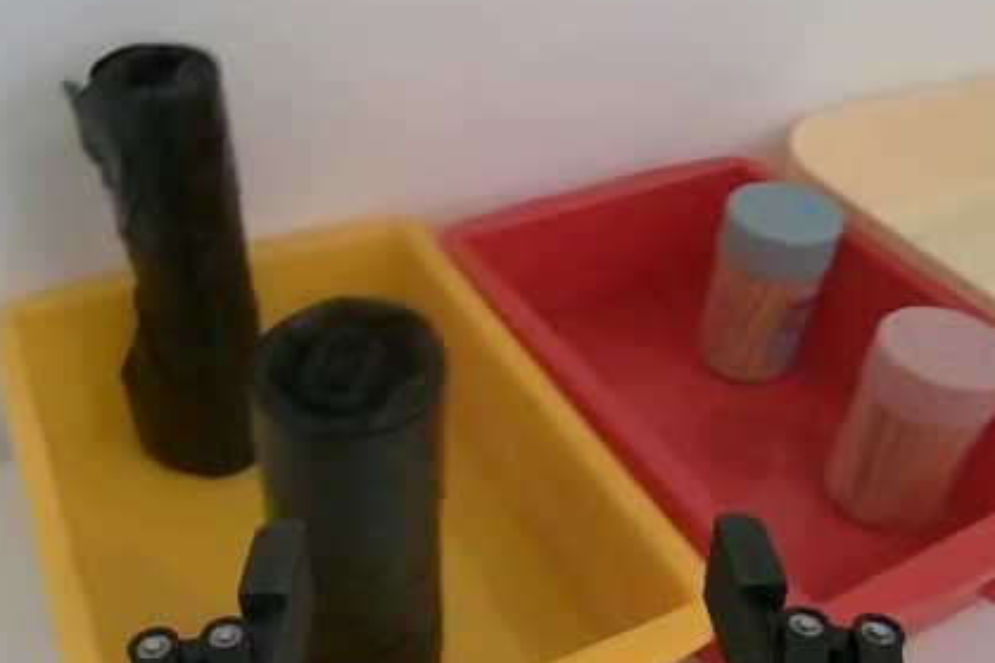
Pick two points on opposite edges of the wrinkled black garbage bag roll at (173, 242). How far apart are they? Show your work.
Real span ≈ 16.5 cm
Edge pixels: (136, 47), (219, 474)
Apparent span = sqrt((219 - 136)^2 + (474 - 47)^2) = 435 px
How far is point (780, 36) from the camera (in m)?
0.457
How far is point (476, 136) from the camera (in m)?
0.406
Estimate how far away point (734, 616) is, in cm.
15.9
